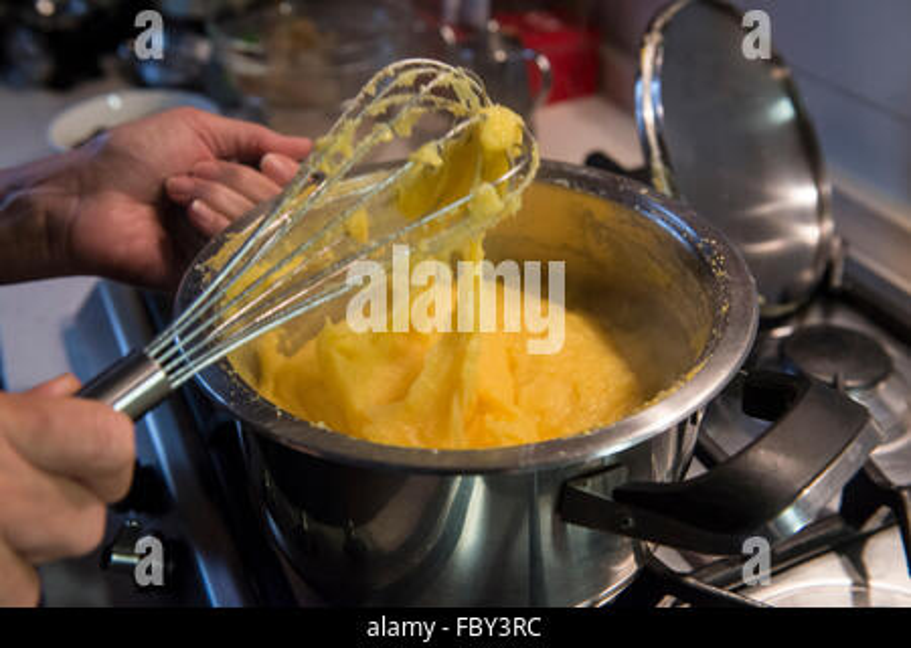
[request] Compute the depth of the pot rim located at x=561, y=448 in camera coordinates.
(a) 0.447m
(b) 0.224m
[reply] (a) 0.447m
[request] What's the biggest dimension of the pot handle located at x=746, y=476?
(a) 0.074m
(b) 0.114m
[reply] (b) 0.114m
[request] Need depth of the pot handle located at x=746, y=476 from the camera.
(a) 0.906m
(b) 0.639m
(c) 1.284m
(d) 0.451m
[reply] (d) 0.451m
